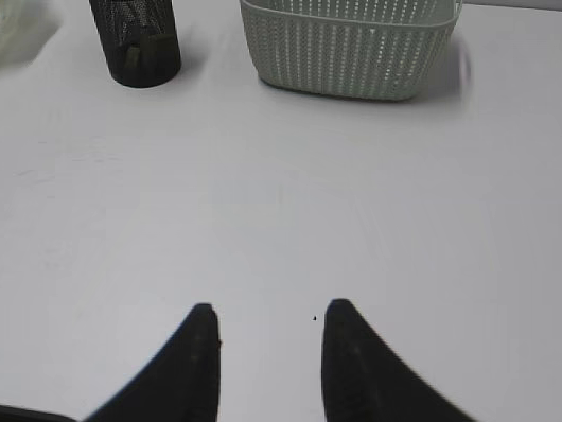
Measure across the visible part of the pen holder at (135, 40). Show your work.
Real span ~ 7.2 cm
Edge pixels: (102, 46), (176, 34)
Span in pixels = sqrt((176 - 102)**2 + (46 - 34)**2) = 75 px
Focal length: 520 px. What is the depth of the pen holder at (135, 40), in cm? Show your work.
Distance from the camera = focal length * real span / span in pixels = 520 * 7.2 / 75 = 49.9 cm
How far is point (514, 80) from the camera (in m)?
0.53
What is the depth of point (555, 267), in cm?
39.3
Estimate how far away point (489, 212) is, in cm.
42.7
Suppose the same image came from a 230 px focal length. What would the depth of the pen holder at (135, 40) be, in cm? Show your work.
Distance from the camera = focal length * real span / span in pixels = 230 * 7.2 / 75 = 22.1 cm
